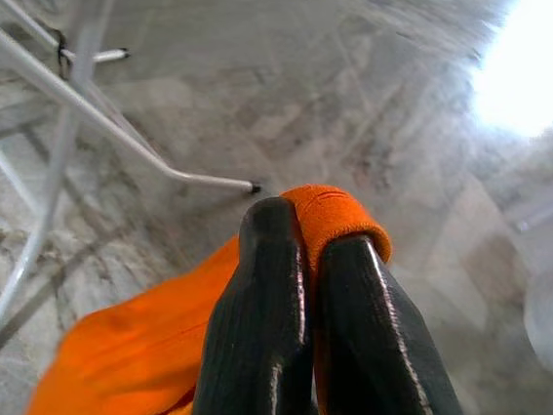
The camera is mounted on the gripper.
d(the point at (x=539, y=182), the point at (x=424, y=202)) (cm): 42.1
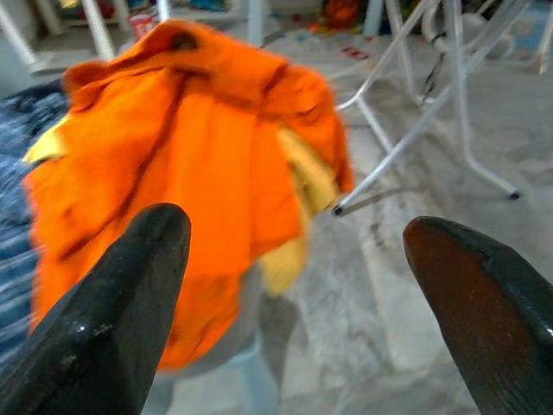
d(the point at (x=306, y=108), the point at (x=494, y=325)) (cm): 29.5
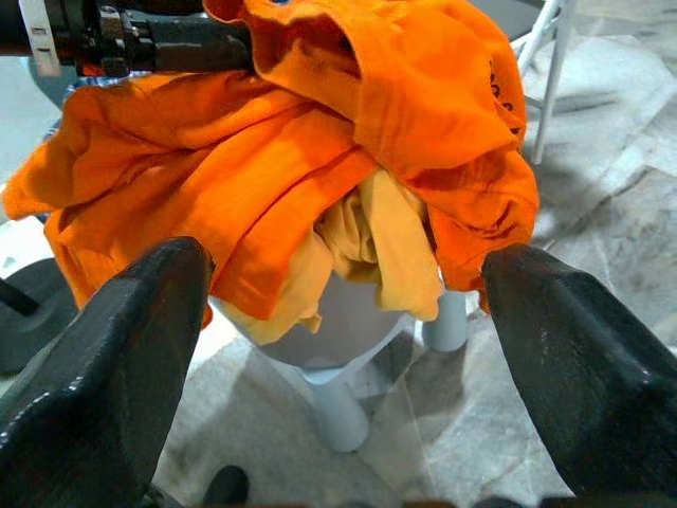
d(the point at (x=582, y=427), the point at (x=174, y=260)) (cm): 7.6
